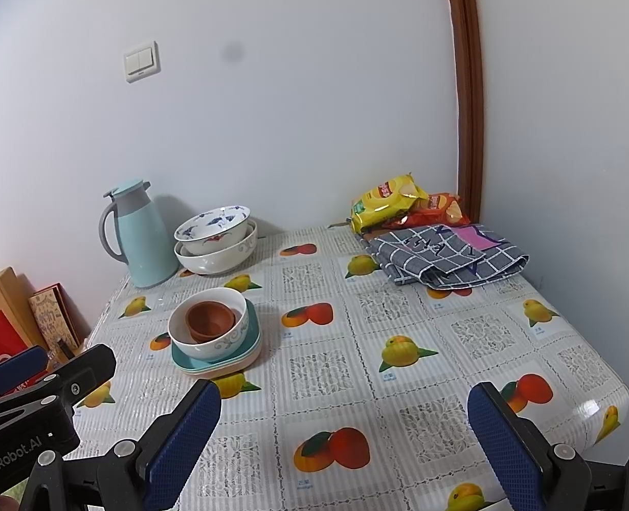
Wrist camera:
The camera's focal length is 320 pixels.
Query: distance from the surface at column 551, row 321 to the surface at column 89, row 301 (inches)? Roughly is fine.
Result: 46
Query: At what distance from the camera does the surface at column 174, row 491 appear (inches)? Roughly is fine.
Result: 3
Query: distance from camera to the surface at column 89, row 301 (inches)? Roughly is fine.
Result: 32
Query: What's the distance to the surface at column 558, row 235 from the camera position (inches)? Roughly is fine.
Result: 20
Query: Guess how far the surface at column 373, row 318 is from the lens. I need it in inches. Roughly is fine.
Result: 19
